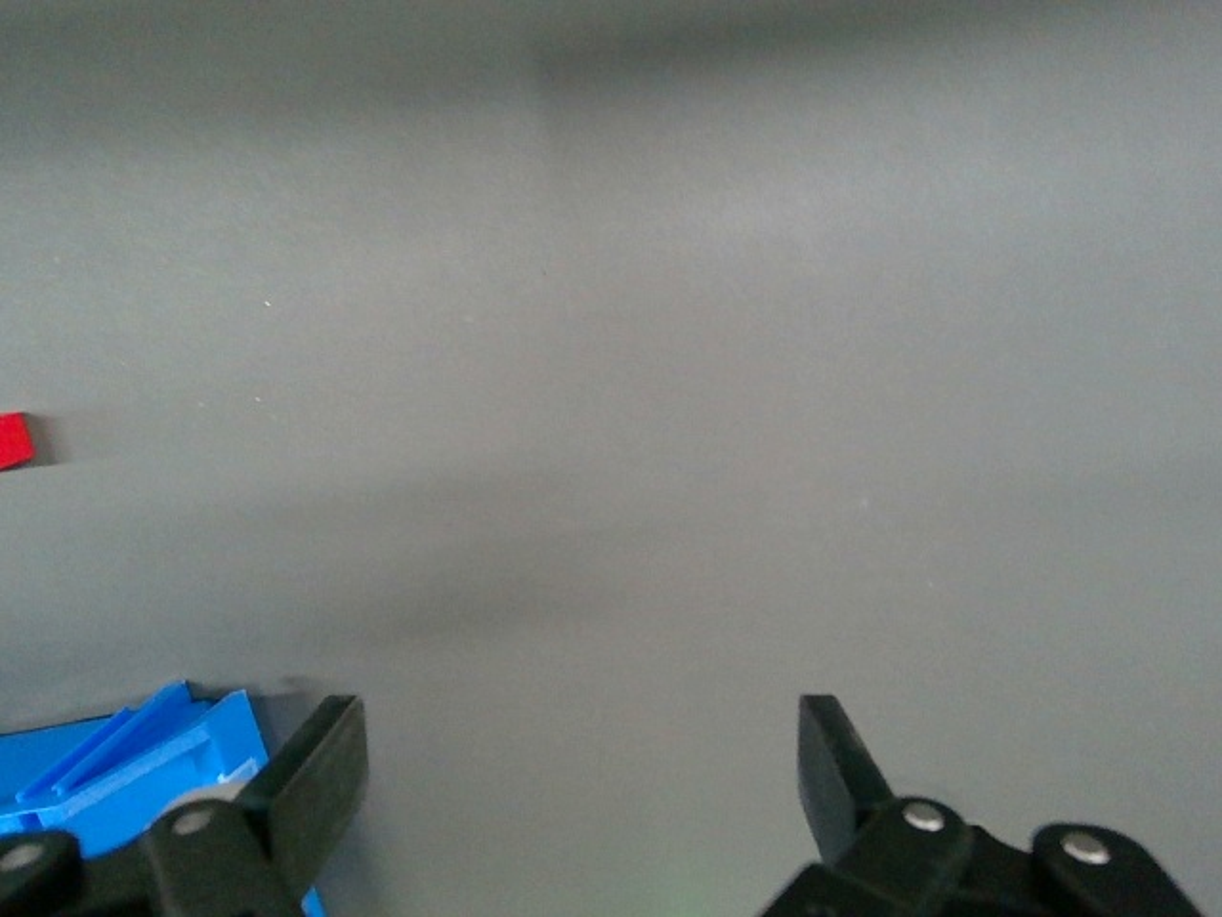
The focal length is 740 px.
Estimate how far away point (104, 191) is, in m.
0.493
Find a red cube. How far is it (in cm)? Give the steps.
Position in the image: (14, 430)
Edges: (17, 413), (17, 465)
Span in the image = 465 - 413 = 52 px
Physical span ≈ 3.7 cm
Distance = focal length · physical span / span in the image = 740 · 3.7 / 52 = 52.7 cm
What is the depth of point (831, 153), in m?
0.484
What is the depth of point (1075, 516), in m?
0.547
